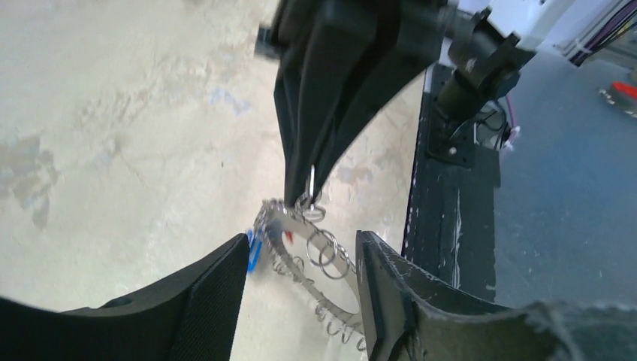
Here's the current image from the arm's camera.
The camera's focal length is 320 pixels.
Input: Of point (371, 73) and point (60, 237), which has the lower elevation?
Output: point (60, 237)
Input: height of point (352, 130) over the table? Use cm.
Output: 21.5
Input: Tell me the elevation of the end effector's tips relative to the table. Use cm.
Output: 20.1
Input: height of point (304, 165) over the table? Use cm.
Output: 19.3
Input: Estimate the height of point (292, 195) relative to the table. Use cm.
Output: 17.2
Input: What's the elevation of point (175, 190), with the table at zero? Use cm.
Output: 0.0
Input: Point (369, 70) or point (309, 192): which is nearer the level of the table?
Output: point (309, 192)
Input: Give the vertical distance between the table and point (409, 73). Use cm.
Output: 25.3
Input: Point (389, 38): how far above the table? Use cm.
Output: 26.5
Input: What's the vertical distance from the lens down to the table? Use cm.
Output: 34.1
